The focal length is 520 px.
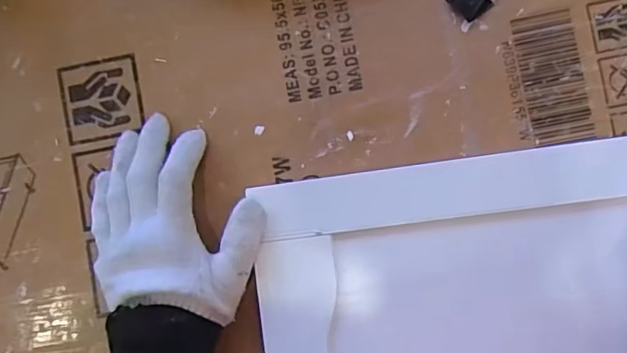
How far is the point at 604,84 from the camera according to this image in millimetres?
344

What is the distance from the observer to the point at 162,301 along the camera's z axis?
1.183 ft

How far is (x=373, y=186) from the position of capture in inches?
14.60

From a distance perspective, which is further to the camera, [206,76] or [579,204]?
[206,76]

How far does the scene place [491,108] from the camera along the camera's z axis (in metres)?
0.360

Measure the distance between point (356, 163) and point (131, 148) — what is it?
0.538ft

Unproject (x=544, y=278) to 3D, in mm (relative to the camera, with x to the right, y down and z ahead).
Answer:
(162, 71, 357)

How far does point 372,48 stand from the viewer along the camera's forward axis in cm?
37.1

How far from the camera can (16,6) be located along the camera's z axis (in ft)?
1.314

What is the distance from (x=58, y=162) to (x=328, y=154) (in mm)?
206

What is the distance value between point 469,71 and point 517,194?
3.71 inches

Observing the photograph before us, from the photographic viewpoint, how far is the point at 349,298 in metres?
0.374

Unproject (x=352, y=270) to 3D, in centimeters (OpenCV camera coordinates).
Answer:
(2.8, 6.7, 37.3)

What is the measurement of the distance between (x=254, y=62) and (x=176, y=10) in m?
0.069

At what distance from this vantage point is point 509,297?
1.195ft

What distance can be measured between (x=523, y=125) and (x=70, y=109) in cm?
33.6

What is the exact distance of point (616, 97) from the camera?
0.344m

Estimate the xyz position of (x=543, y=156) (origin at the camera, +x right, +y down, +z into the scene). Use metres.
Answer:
(0.160, -0.014, 0.350)

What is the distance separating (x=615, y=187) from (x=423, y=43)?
0.161 metres

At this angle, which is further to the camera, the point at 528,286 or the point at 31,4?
the point at 31,4
